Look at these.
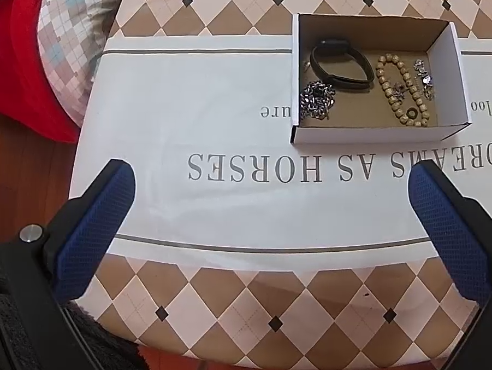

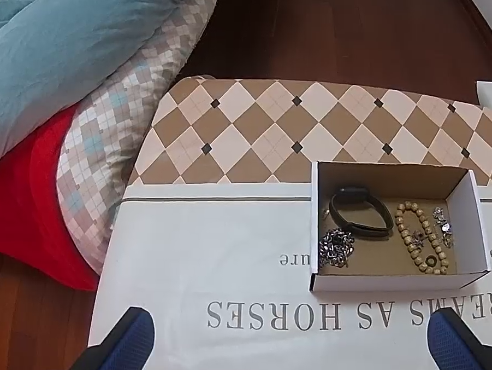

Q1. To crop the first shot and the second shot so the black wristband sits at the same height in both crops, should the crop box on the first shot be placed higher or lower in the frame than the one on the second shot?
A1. higher

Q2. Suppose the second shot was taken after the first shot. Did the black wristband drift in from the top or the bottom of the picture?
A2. the top

